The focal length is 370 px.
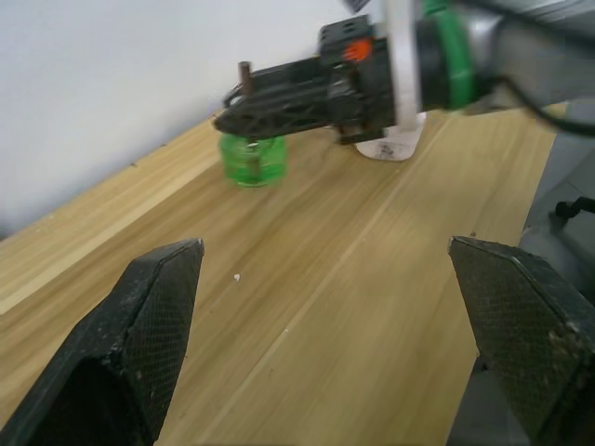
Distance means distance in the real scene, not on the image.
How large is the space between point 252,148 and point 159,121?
0.118m

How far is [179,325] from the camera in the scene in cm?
8.0

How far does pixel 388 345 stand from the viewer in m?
0.201

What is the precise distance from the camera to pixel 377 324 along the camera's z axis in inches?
8.24

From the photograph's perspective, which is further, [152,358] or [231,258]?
[231,258]

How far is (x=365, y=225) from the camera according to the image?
261mm

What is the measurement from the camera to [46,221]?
26.2 centimetres

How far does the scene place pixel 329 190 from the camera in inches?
11.22

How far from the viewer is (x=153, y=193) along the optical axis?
283 millimetres

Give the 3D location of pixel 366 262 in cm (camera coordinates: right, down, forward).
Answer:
(4.5, 2.7, 23.9)

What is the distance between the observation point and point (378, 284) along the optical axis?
0.745ft

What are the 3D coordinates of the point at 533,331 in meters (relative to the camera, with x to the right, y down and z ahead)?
(0.044, 0.021, 0.068)

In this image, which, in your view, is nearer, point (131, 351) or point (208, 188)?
point (131, 351)

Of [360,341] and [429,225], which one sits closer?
[360,341]

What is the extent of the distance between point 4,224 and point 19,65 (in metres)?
0.112

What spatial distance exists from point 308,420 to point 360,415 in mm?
26

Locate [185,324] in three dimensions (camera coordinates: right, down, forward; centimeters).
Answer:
(-2.6, 2.4, 8.4)

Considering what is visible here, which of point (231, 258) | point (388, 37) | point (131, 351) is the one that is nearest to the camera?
point (131, 351)

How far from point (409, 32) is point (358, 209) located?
0.425 ft

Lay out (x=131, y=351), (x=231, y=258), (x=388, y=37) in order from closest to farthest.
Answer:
1. (x=131, y=351)
2. (x=388, y=37)
3. (x=231, y=258)

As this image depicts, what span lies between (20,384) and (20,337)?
28 millimetres

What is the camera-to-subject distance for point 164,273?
7.6 centimetres

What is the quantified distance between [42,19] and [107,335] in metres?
0.251
